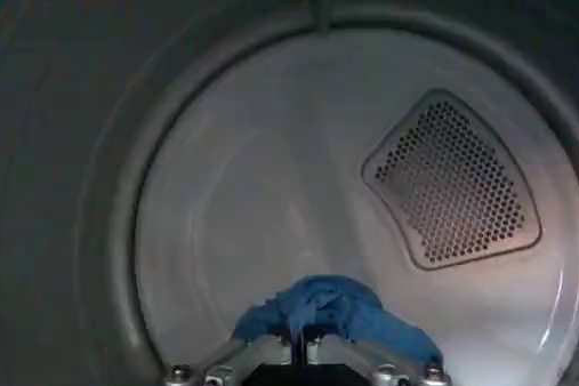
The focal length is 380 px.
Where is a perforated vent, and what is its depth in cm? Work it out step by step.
Position in the image: (443, 175)
Endpoints: (407, 118), (491, 254)
Size in the image = sqrt((491 - 407)^2 + (254 - 118)^2) = 160 px
Real size: about 20.6 cm
Distance from the camera = focal length * real size / size in the image = 380 * 20.6 / 160 = 48.9 cm
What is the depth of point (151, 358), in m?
0.526
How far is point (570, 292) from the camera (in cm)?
45.7
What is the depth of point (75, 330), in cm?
44.0
